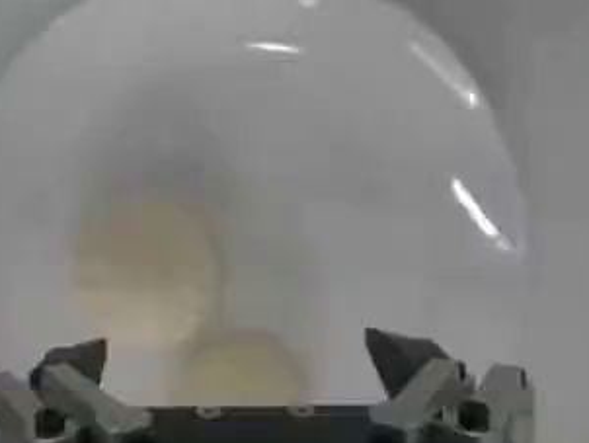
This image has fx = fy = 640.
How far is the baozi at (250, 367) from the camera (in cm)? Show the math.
Real size ≈ 6.6 cm
Edges: (182, 367), (299, 367)
Apparent size = 299 - 182 = 117 px
Depth = focal length * real size / apparent size = 640 * 6.6 / 117 = 36.1 cm
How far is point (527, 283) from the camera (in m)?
0.381
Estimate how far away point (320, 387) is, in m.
0.361
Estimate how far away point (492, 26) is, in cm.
36.9
